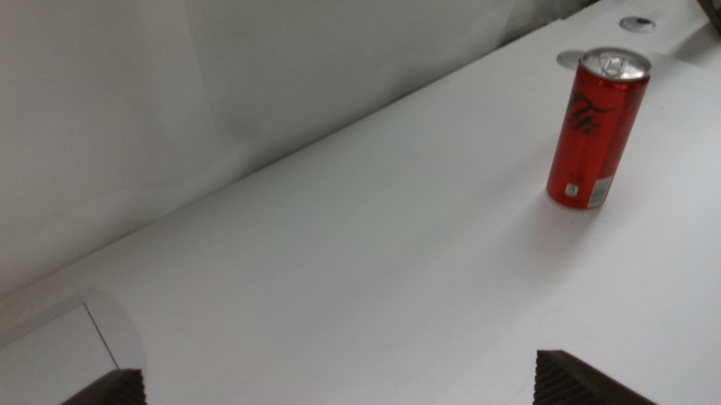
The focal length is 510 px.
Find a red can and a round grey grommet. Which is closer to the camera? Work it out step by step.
Red can: at (614, 69), depth ≈ 39.1 cm
Round grey grommet: at (637, 24), depth ≈ 75.3 cm
Compare the depths: 39.1 < 75.3
Closer to the camera: red can
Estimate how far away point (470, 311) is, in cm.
39.9
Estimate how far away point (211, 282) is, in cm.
45.0
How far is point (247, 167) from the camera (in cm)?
52.7
